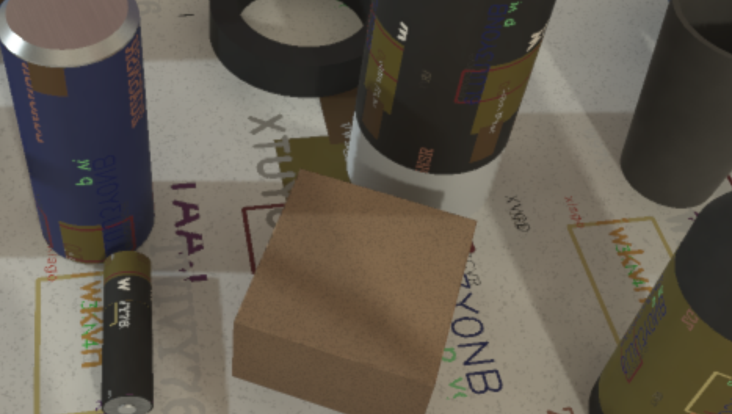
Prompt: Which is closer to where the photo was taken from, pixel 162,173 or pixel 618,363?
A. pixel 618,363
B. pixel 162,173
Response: A

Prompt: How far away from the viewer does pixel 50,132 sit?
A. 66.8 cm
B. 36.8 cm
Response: B

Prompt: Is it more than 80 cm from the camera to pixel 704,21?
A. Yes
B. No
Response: B

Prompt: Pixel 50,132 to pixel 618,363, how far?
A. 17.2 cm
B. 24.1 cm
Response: B

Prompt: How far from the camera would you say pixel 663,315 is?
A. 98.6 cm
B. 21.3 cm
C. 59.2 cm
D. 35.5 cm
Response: D

